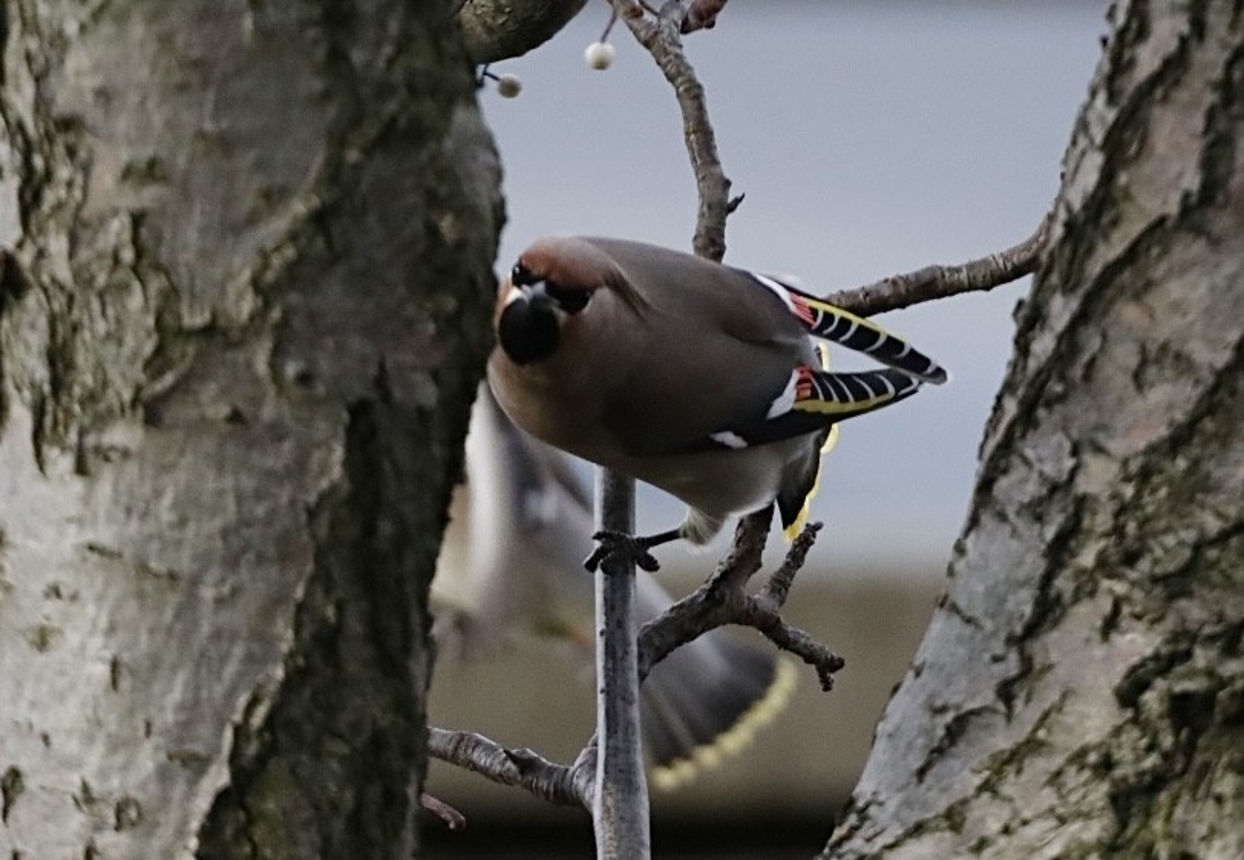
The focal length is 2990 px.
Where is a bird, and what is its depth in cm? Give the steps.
Pixel: (685, 379)
Edges: (497, 328), (938, 384)
Apparent span = √((938 - 497)² + (384 - 328)²) = 445 px
Real span ≈ 15.0 cm
Distance = focal length × real span / apparent span = 2990 × 15.0 / 445 = 100.8 cm
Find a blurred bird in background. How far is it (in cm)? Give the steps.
Pixel: (558, 600)
Edges: (457, 489), (745, 747)
Apparent span = √((745 - 457)² + (747 - 489)²) = 387 px
Real span ≈ 15.1 cm
Distance = focal length × real span / apparent span = 2990 × 15.1 / 387 = 116.7 cm
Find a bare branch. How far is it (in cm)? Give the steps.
Pixel: (946, 279)
Edges: (829, 302), (1044, 250)
Apparent span = √((1044 - 829)² + (302 - 250)²) = 221 px
Real span ≈ 6.5 cm
Distance = focal length × real span / apparent span = 2990 × 6.5 / 221 = 87.9 cm
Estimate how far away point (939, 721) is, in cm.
62.6
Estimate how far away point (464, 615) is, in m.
1.163
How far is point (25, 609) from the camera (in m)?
0.588
